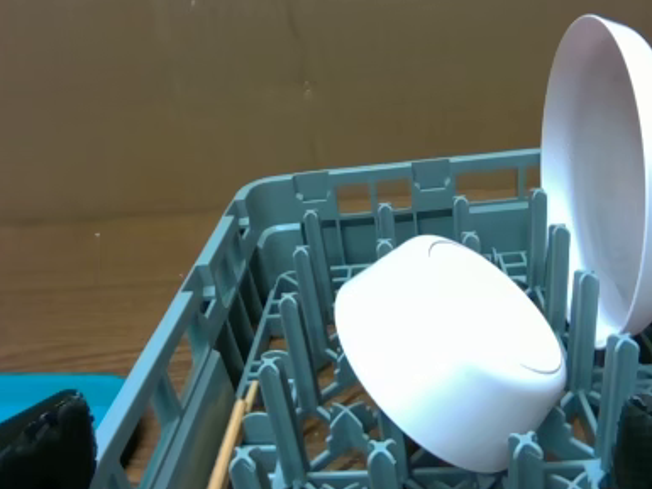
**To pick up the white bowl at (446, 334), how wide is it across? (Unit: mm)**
103 mm

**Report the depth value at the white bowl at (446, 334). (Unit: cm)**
22.8 cm

